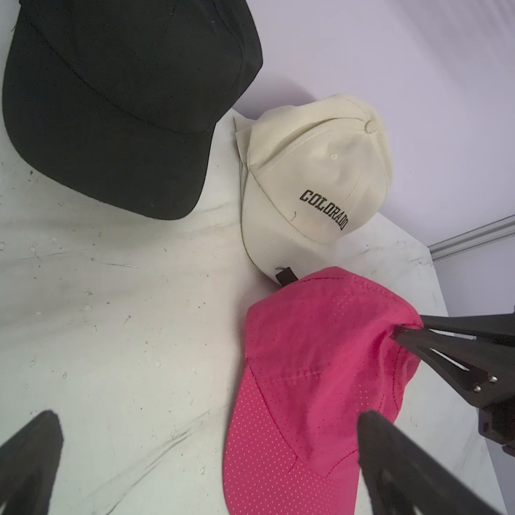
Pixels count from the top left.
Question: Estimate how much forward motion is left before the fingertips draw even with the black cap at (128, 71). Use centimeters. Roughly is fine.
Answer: Approx. 20 cm.

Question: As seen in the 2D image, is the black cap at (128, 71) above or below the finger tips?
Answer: In the 2D image, the black cap at (128, 71) is above the finger tips.

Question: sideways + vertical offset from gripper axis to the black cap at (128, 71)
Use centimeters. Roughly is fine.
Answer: It's 6 cm to the left and 10 cm up in the gripper's frame.

